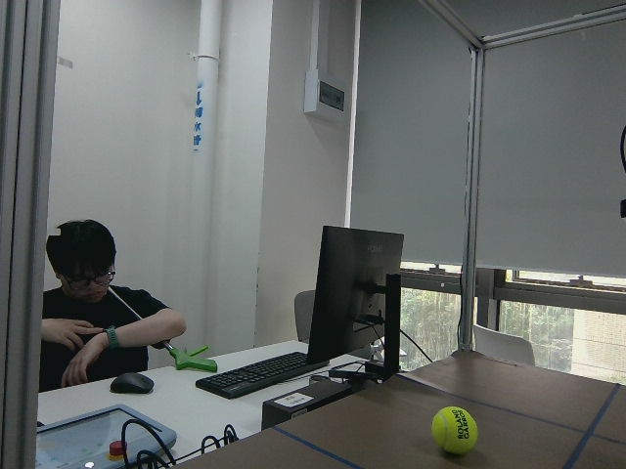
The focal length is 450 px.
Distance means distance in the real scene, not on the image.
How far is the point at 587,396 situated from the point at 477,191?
0.60m

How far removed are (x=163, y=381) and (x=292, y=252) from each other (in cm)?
148.9

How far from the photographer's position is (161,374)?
1304mm

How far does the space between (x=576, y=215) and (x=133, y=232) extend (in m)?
2.38

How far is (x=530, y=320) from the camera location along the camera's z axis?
8.556ft

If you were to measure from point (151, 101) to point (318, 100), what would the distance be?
3.186ft

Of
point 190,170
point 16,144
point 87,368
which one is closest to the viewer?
point 16,144

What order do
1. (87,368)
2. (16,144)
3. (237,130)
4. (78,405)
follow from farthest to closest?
(237,130) > (87,368) > (78,405) > (16,144)

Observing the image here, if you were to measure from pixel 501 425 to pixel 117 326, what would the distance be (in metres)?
1.21

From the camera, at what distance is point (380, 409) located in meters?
0.86

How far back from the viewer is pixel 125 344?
1.35 m

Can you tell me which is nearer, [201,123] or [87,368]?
[87,368]

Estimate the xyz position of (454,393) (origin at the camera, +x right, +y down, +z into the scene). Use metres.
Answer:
(0.304, 0.338, 0.976)

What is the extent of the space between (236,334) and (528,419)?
73.55 inches

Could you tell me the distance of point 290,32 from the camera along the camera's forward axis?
102.86 inches

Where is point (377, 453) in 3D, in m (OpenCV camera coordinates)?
(0.097, 0.330, 0.686)

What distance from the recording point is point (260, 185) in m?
2.47

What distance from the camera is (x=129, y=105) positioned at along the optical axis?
98.63 inches

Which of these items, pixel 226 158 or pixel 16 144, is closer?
pixel 16 144

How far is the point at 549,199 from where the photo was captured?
95.28 inches

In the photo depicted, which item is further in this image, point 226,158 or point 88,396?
point 226,158

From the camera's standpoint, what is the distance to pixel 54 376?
1327mm

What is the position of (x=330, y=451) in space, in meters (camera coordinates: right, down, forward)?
(0.026, 0.326, 0.685)
